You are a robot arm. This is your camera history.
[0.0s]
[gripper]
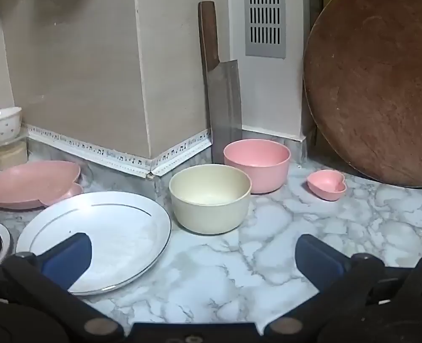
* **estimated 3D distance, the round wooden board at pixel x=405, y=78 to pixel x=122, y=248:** 50 cm
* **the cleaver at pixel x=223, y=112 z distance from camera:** 57 cm
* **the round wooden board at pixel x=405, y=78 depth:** 42 cm
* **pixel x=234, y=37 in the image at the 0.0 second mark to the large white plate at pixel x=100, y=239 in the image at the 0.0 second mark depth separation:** 16 cm
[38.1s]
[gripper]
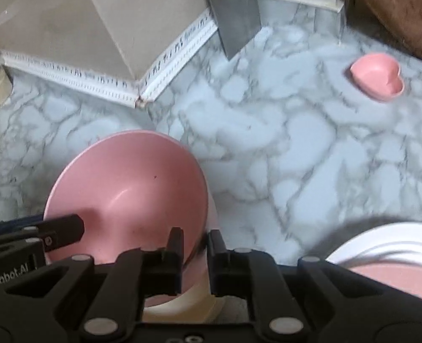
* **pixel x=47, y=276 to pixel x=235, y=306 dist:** 20 cm
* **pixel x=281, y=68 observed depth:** 40 cm
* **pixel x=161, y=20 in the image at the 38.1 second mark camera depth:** 32 cm
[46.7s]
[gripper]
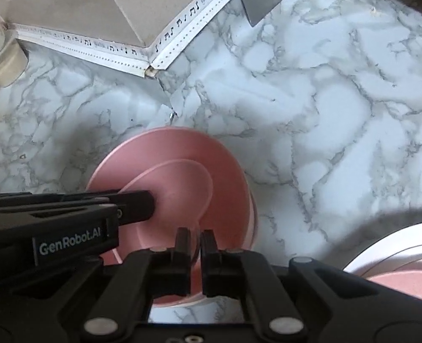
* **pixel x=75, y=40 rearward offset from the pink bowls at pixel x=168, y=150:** 18 cm
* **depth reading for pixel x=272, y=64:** 33 cm
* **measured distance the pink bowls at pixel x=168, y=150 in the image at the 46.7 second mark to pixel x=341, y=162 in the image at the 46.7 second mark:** 15 cm
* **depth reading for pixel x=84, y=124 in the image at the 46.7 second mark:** 37 cm
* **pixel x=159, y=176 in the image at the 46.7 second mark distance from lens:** 20 cm
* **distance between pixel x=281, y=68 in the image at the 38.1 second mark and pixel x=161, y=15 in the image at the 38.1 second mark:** 17 cm
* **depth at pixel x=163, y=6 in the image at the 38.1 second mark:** 31 cm
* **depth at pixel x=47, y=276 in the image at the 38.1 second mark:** 8 cm
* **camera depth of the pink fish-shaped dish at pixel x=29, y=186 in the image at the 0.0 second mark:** 54 cm
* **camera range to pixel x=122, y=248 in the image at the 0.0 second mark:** 39 cm
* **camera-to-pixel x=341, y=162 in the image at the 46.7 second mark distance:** 26 cm
